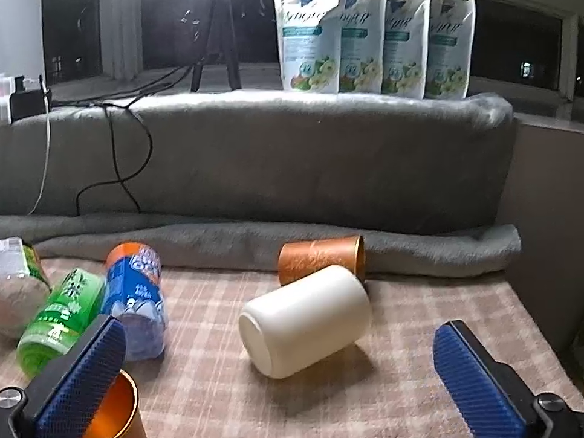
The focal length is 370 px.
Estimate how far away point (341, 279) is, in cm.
30.4
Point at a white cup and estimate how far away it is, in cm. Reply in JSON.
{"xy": [289, 328], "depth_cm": 26.8}
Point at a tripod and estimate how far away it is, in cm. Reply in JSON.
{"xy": [219, 3], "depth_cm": 45.6}
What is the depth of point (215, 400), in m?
0.272
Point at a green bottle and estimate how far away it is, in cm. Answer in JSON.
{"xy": [68, 312], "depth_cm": 28.3}
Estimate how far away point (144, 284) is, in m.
0.321
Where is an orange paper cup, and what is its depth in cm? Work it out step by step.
Pixel: (299, 260)
Opposite edges: (278, 262), (365, 258)
Apparent size = sqrt((365 - 278)^2 + (262 - 258)^2) = 87 px
Real size ≈ 8.8 cm
Distance = focal length * real size / apparent size = 370 * 8.8 / 87 = 37.4 cm
